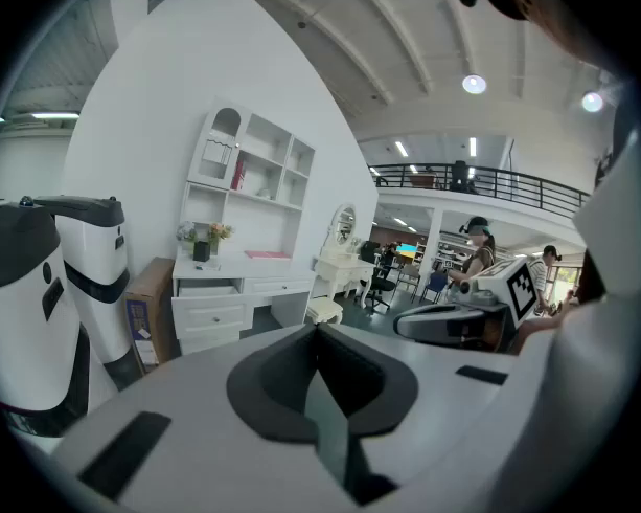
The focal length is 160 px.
depth of the desk located at x=235, y=269
Answer: ~0.95 m
which one closer to camera, point x=262, y=127 or point x=357, y=168?
Answer: point x=262, y=127
Is point x=347, y=184 at a shallower depth than point x=419, y=132? (yes/no)
Answer: yes
Need depth of point x=417, y=230 from the camera.
Answer: ~4.98 m
Give me the depth of point x=280, y=140.
Answer: ~1.29 m
What depth does the camera see point x=231, y=214 at?
Answer: ~1.27 m
